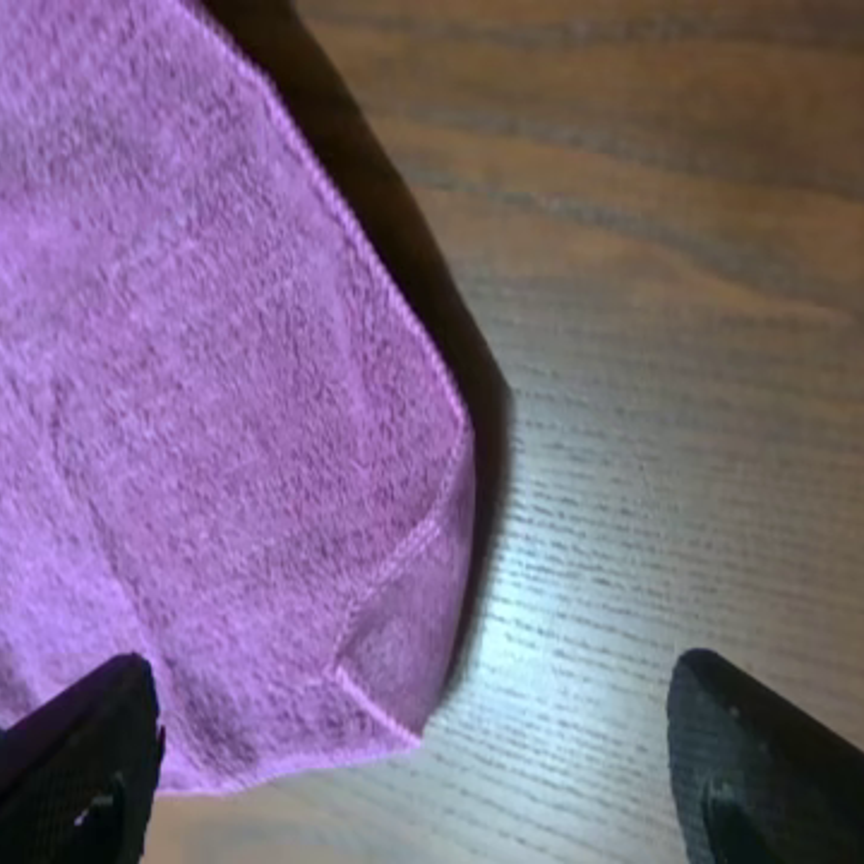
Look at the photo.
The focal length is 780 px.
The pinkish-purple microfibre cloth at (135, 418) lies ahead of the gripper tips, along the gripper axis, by 146 millimeters.
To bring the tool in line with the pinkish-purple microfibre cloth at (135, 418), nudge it left.
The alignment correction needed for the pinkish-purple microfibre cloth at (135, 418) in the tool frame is 83 millimeters to the left and 25 millimeters down.
